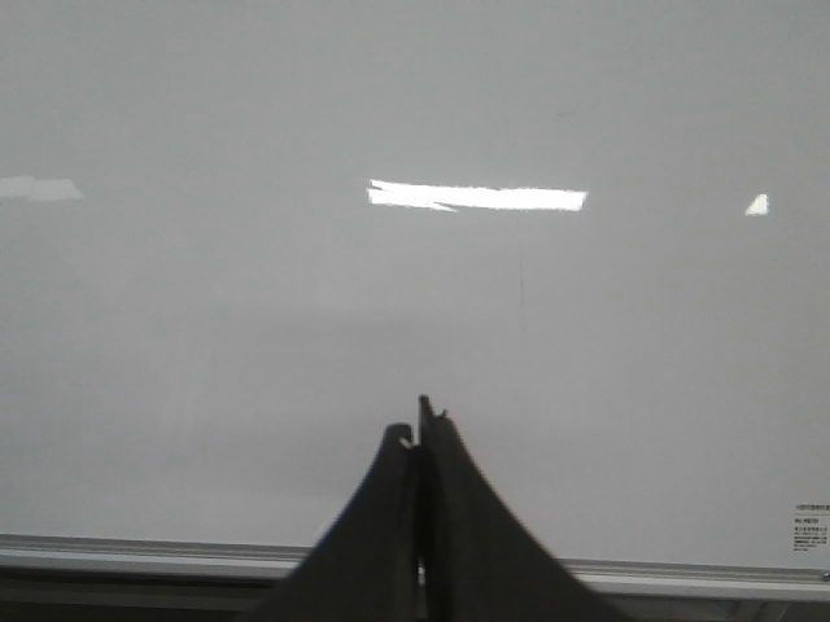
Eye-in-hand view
[request] What lateral offset do the fingertips have to make up to be aligned with the whiteboard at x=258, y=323? Round it.
[reply] Looks like 9 centimetres to the left.
[request] How big is the sideways gap from the hand to the small printed label, and which way? Round it.
[reply] Roughly 23 centimetres to the right for the small printed label.
[request] how much to nudge the hand left or right for the rail
Round it.
[reply] Looks like 16 centimetres to the left.
[request] How far does the hand need to go straight ahead to be even with the rail? Round it.
[reply] 19 centimetres forward.
